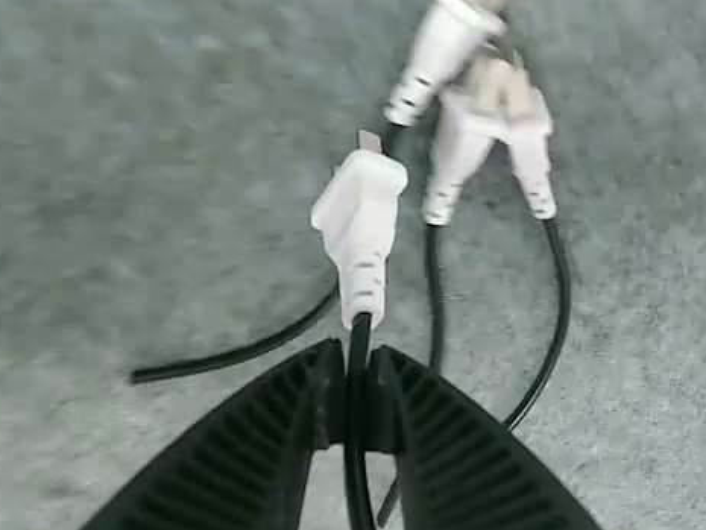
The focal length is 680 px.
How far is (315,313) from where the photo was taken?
0.227 m

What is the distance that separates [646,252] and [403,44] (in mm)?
119

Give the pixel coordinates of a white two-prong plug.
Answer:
(362, 228)

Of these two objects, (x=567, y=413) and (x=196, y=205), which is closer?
(x=196, y=205)

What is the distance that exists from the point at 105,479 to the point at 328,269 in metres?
0.103

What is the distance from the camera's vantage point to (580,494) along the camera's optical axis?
0.952ft

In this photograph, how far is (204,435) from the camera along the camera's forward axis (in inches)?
4.02

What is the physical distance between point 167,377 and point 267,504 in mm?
140

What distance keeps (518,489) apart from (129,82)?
0.148 metres

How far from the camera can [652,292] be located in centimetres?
25.1

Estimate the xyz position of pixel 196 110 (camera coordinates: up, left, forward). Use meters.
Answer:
(0.043, 0.043, 0.194)

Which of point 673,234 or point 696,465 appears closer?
point 673,234

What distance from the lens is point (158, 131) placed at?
194 mm

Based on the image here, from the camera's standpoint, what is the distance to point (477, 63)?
0.195m

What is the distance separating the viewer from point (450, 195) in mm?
207

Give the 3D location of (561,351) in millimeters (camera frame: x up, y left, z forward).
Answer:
(-33, -79, 255)

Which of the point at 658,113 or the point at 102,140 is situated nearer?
the point at 102,140

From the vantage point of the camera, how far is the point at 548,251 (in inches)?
9.24
